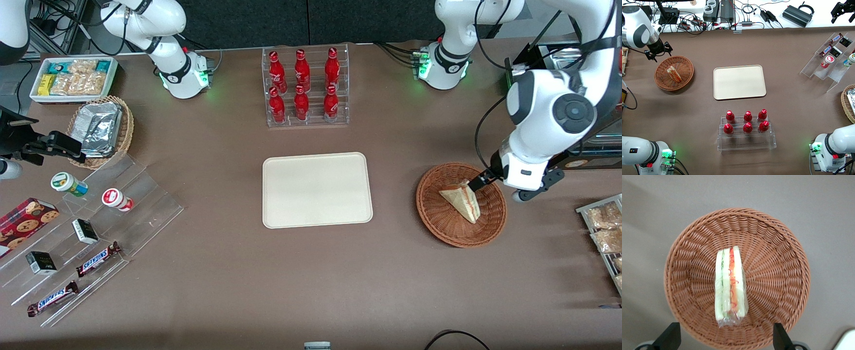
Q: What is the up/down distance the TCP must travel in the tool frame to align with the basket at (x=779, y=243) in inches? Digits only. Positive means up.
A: 3.4
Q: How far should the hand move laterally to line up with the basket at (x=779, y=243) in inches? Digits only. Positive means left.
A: -3.7
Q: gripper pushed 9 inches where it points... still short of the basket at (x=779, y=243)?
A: No.
